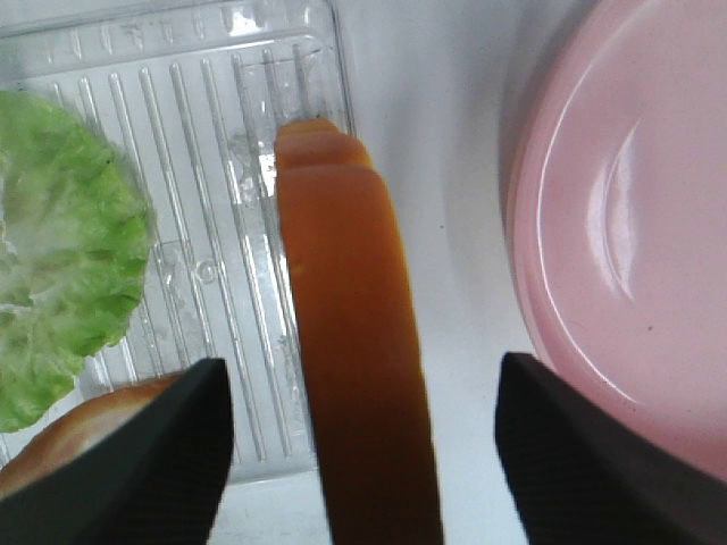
Q: camera distance: point (503, 360) less than point (235, 55)?
A: Yes.
Q: Work out which of point (387, 378) and point (507, 43) is closer to the camera. Reply in plain English.
A: The nearer one is point (387, 378).
Q: How far is point (218, 528) from me, looking through this camera (meters)? Reply in plain English.
A: Maybe 0.245 m.
Q: What is the distance between point (218, 528) and point (387, 378), measured point to point (meters)? Reply in plain English.
A: 0.201 m or so.
Q: Give the depth of point (416, 65) relative to the camera. Give it in meters. Reply in plain English.
A: Somewhere near 0.203 m.
Q: what's the real distance point (416, 65) to point (503, 360)
Give it in meters. Reply in plain English.
A: About 0.125 m apart.
Q: What's the range from the camera to point (668, 128) (meters)? Reply in plain English.
A: Close to 0.205 m.
